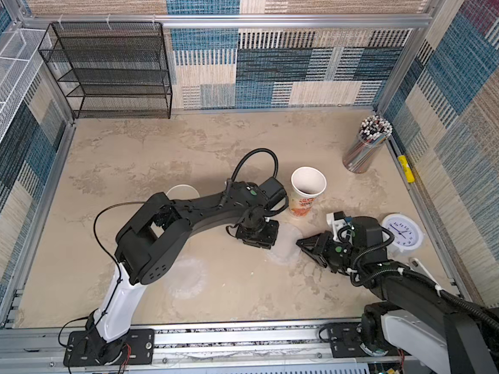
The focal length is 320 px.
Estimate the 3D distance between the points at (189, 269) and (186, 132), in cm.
49.4
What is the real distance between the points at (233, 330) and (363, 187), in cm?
57.7
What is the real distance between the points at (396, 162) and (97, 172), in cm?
100.2
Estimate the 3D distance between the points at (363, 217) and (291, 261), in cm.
23.5
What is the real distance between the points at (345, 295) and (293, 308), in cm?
13.9
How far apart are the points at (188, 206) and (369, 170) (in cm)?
74.2
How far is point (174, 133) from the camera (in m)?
1.167
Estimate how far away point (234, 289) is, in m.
0.830
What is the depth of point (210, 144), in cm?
112.9
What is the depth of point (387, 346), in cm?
69.4
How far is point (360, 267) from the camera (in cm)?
69.3
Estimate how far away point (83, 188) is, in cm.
102.9
